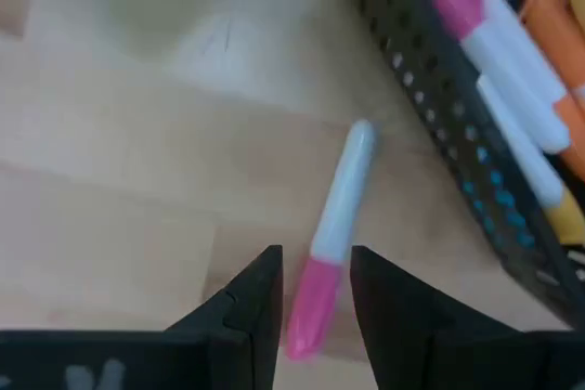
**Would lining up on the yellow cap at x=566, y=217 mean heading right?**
yes

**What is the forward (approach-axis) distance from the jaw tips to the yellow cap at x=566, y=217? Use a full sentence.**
In the gripper's forward direction, the gap from the tips to the yellow cap at x=566, y=217 measures 1.1 cm.

